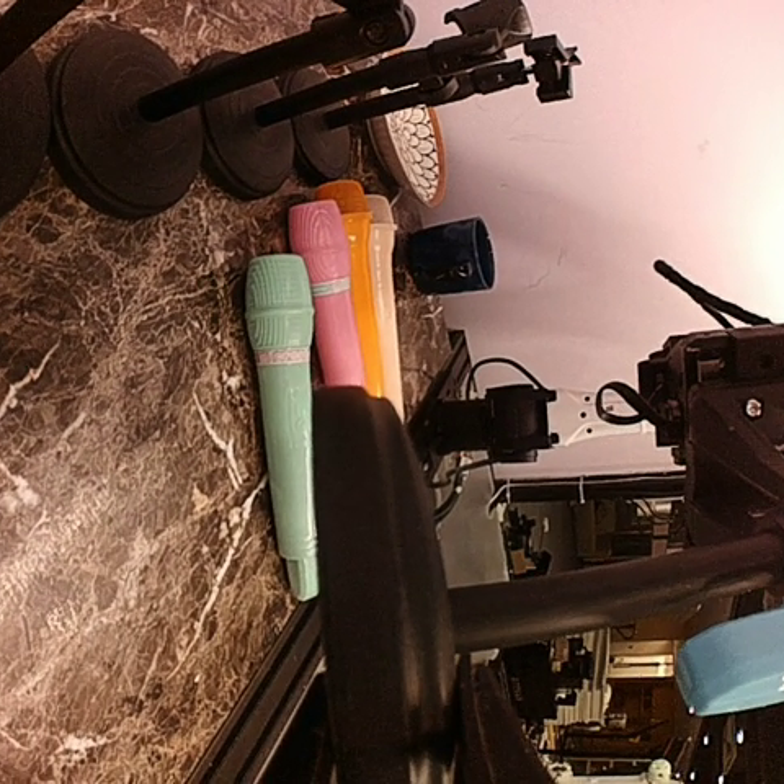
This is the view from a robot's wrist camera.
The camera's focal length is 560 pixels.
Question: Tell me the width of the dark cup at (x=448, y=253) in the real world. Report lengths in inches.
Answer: 3.3 in

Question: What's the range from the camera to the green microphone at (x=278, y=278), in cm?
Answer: 34.2 cm

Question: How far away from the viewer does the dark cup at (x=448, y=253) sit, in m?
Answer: 0.632 m

